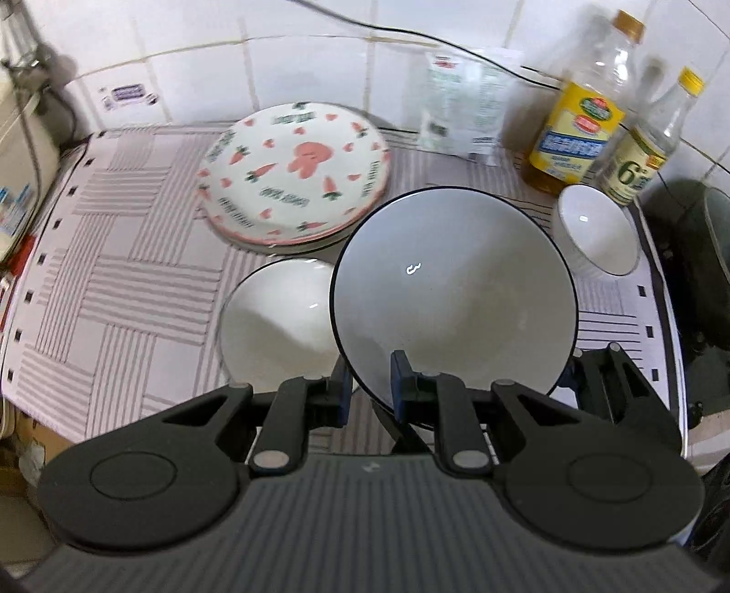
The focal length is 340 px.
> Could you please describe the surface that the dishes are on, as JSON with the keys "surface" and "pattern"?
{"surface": "light-coloured mat or tablecloth", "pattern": "blocks of stripes with small dark squares near the edges"}
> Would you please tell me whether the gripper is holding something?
Yes, the gripper is holding something.
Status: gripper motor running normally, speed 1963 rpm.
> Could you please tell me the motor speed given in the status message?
1963 rpm
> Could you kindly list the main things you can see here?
I can see white bowls with dark rims, a plate decorated with carrots and hearts, two bottles with yellow caps or labels, a clear packet, a cable and a black gripper.
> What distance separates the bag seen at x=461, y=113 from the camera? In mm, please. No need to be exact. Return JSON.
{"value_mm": 333}
